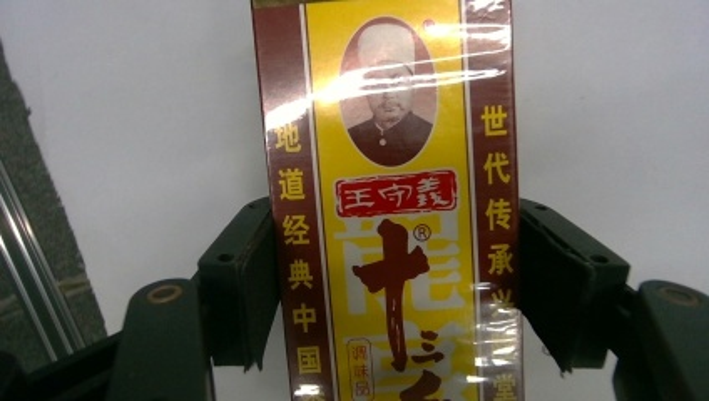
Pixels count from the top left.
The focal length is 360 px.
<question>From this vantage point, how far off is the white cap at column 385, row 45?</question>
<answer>I'd estimate 7.1 centimeters.</answer>
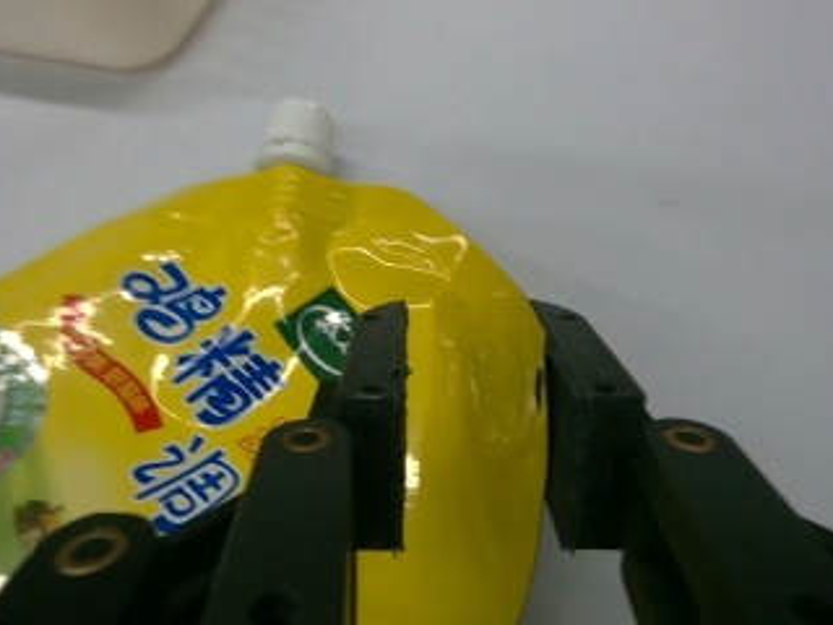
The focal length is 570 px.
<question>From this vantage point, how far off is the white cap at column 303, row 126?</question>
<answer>I'd estimate 15.6 centimeters.</answer>
